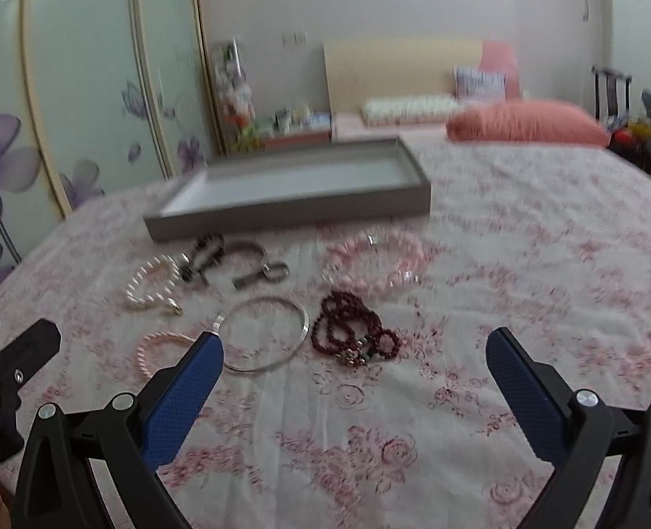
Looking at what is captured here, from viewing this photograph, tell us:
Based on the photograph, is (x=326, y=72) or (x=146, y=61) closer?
(x=146, y=61)

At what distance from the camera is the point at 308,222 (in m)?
0.32

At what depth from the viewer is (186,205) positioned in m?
0.42

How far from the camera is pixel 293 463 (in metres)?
0.14

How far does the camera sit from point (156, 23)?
1.21 m

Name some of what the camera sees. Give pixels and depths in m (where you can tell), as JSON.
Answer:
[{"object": "grey tray", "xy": [289, 219], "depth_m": 0.321}, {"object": "silver bangle", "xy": [266, 332]}, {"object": "orange pillow", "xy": [525, 124], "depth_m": 0.997}]

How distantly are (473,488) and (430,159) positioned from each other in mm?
440

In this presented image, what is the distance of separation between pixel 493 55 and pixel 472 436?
257.4 cm

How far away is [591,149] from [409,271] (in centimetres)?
56.6

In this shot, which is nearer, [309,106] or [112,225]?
[112,225]

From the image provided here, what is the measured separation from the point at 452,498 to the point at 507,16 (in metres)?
2.83

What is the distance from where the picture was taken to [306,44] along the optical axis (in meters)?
1.87

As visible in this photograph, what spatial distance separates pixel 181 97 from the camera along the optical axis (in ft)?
5.38

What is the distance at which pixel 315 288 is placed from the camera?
247mm

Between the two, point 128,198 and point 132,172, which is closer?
point 128,198

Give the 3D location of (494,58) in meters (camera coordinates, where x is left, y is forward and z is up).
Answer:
(-1.234, 1.755, 1.535)

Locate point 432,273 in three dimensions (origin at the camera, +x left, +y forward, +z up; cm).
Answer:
(-8.3, 24.0, -0.8)

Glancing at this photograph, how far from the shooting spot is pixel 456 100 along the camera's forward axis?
1.83 metres
